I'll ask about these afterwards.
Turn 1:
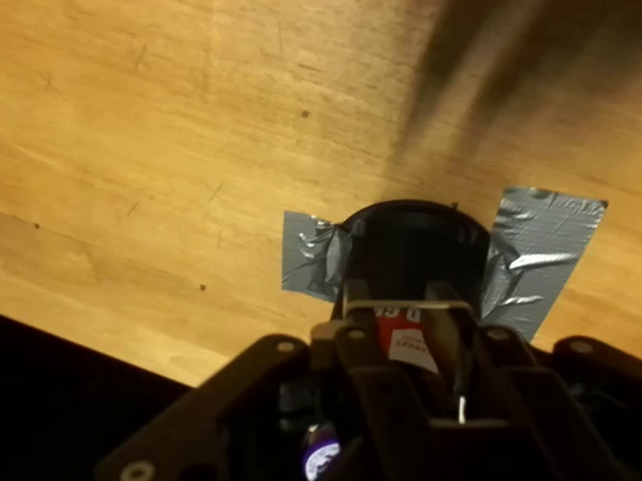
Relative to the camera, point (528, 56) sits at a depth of 0.21 metres.
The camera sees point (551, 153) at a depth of 0.24 metres.
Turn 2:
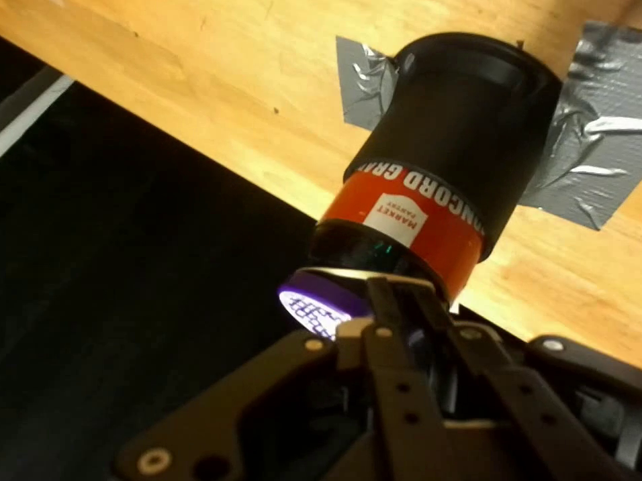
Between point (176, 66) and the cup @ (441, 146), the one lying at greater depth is point (176, 66).
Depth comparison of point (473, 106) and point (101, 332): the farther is point (101, 332).
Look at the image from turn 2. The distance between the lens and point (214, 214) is 0.79 metres.
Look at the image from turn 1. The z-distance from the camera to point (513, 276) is 0.29 metres.
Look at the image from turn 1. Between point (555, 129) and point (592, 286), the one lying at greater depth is point (592, 286).
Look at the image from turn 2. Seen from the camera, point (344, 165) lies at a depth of 0.38 metres.
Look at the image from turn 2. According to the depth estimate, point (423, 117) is 0.22 metres from the camera.
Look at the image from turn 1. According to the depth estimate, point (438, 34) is 0.21 metres from the camera.
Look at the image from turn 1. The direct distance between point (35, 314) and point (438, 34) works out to 0.42 metres.
